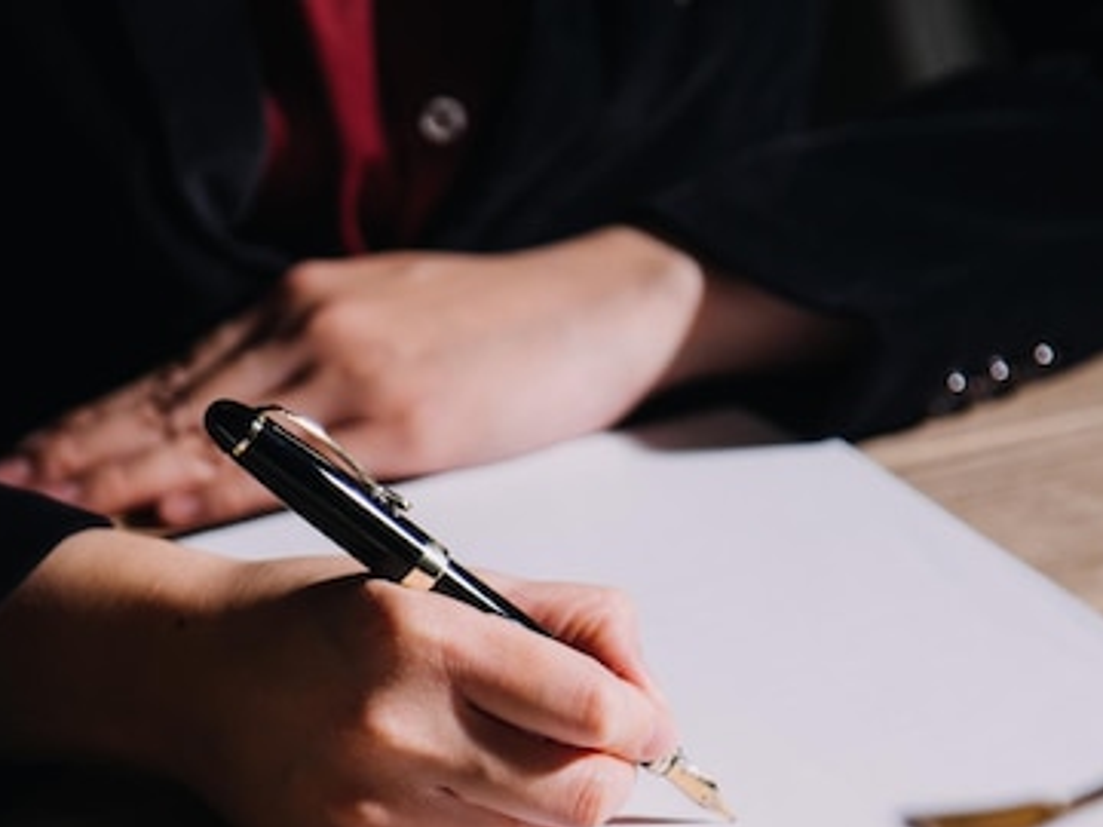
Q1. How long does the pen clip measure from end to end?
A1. Roughly 3.8 centimeters.

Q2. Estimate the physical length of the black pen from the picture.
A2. around 13.7 centimeters

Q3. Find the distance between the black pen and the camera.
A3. 64.5 centimeters.

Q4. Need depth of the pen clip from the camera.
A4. Approximately 66.2 centimeters.

